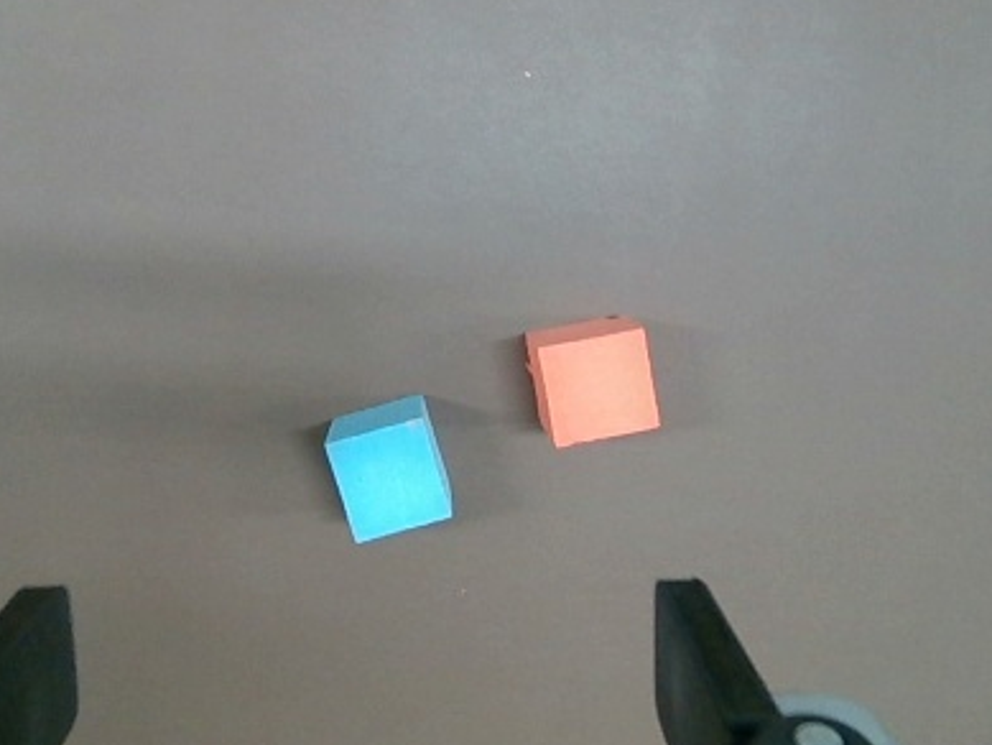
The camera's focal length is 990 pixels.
Question: How far across, left or right, is the orange block at (592, 366) from the jaws (cm)? No need to be exact. Tell me briefly.
Answer: Just about 11 centimetres to the right.

Question: How much farther forward along the approach axis is the blue block at (383, 447) than the fingertips (cm)? No need to be exact. Tell me briefly.
Answer: Looks like 39 centimetres.

Question: How deep is the orange block at (592, 366) relative to the fingertips, in the gripper's pointing direction (cm)? No need to be exact. Tell me briefly.
Answer: About 39 centimetres.

